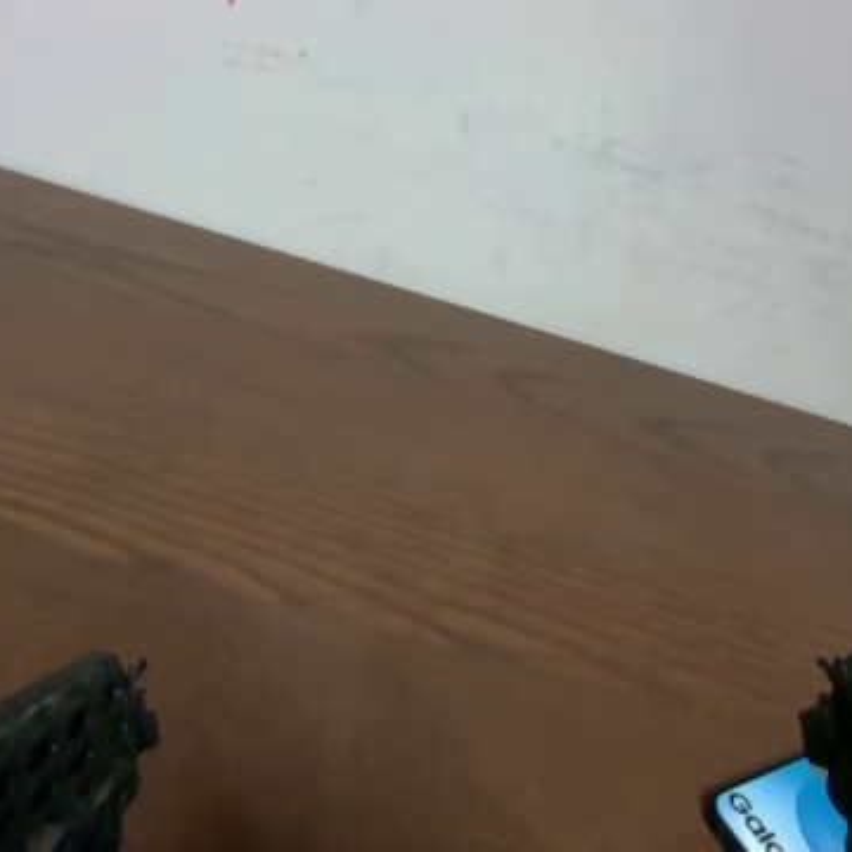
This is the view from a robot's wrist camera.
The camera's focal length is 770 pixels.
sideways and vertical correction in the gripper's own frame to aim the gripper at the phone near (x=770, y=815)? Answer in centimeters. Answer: right: 11.2 / down: 18.6
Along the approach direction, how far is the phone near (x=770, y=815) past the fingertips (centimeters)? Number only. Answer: 12.4
